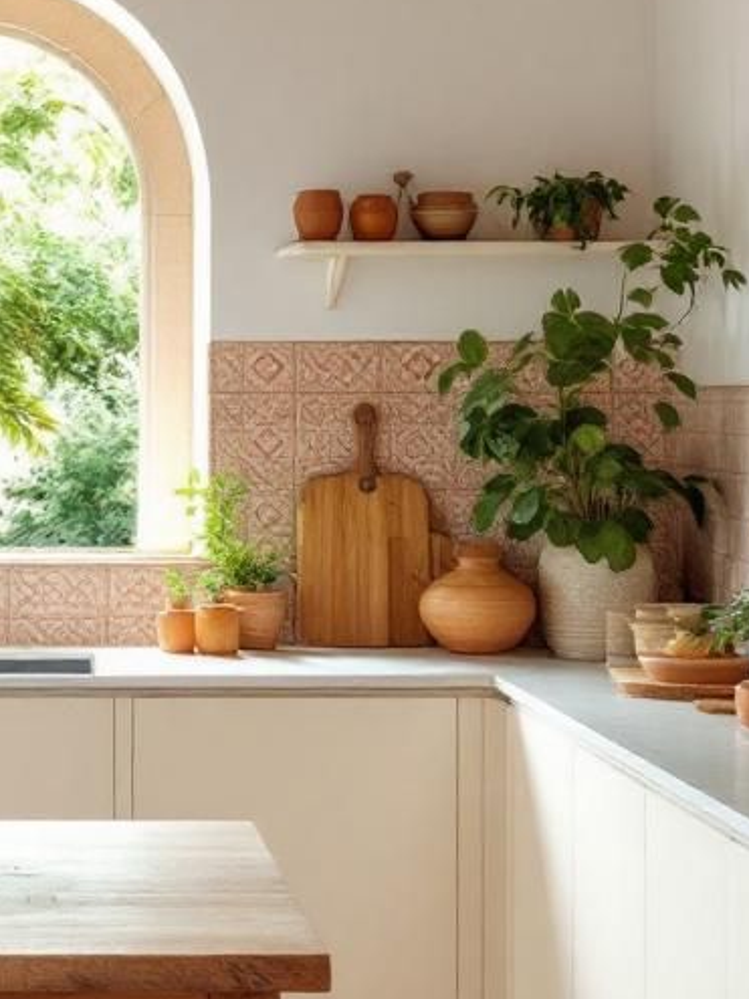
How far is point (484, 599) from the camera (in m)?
5.47
